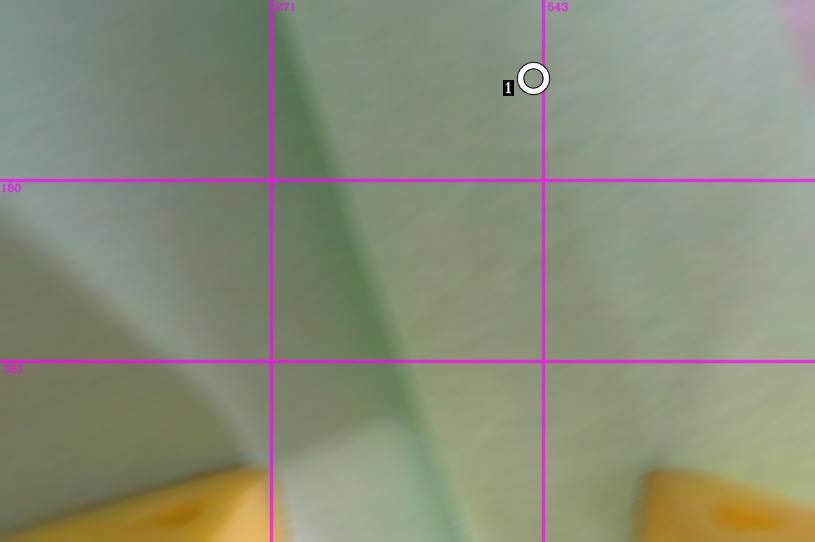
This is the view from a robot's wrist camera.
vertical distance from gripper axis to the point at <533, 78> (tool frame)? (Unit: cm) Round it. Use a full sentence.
In the gripper frame, the vertical correction needed to align with the point at <533, 78> is 5 centimetres up.
